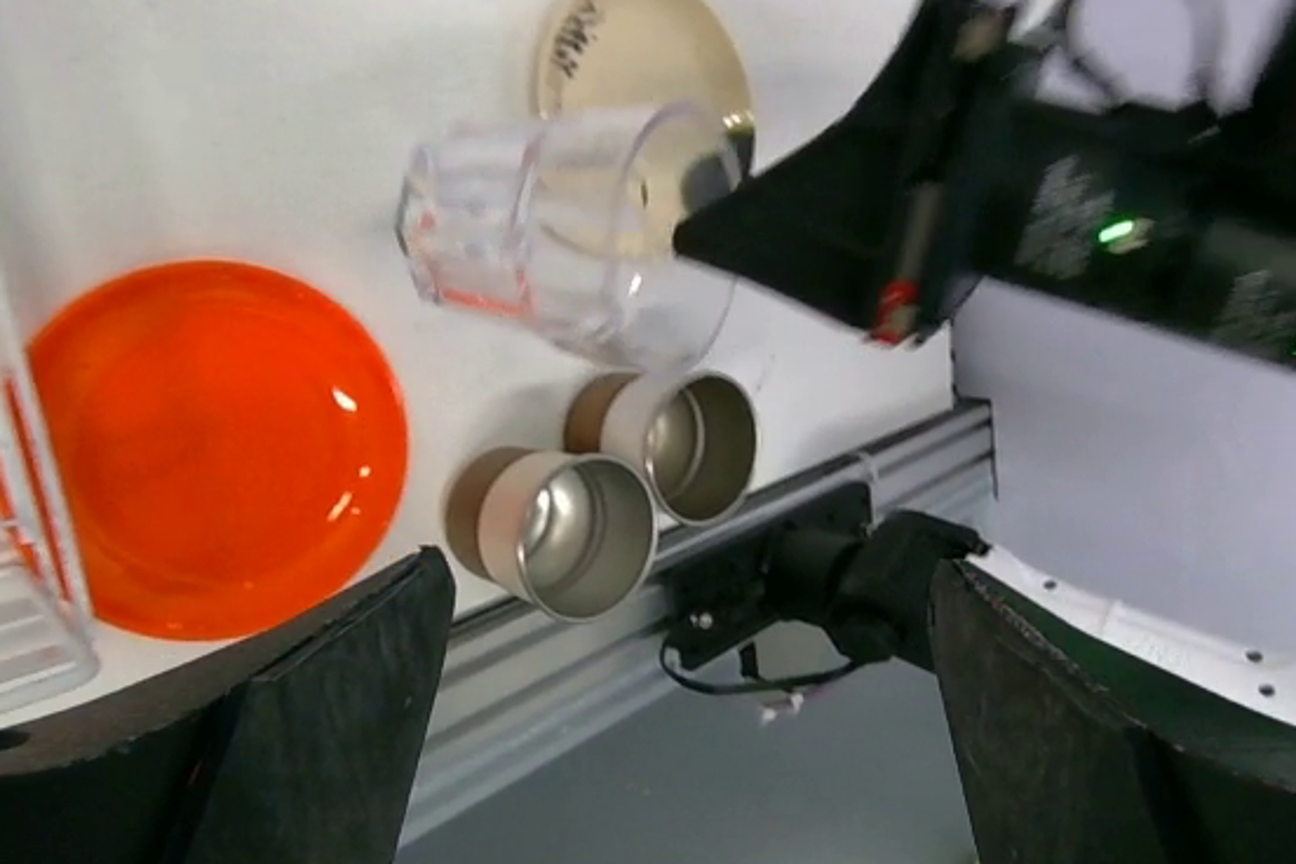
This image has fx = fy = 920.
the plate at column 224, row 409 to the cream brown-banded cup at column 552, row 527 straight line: 16.4 centimetres
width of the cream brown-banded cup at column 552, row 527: 10.1 centimetres
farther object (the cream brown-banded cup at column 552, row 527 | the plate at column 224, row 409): The cream brown-banded cup
